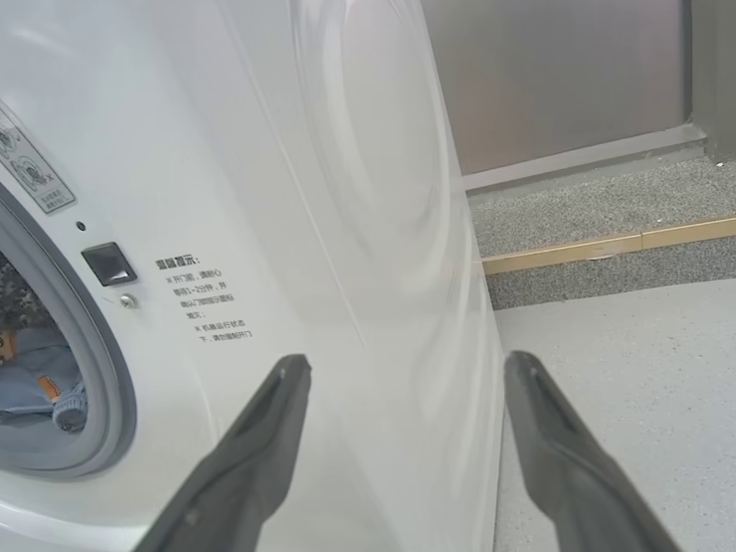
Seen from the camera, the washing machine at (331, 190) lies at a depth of 28 centimetres.
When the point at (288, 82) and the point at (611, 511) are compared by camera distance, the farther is the point at (288, 82).
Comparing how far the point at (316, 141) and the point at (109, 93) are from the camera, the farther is the point at (316, 141).
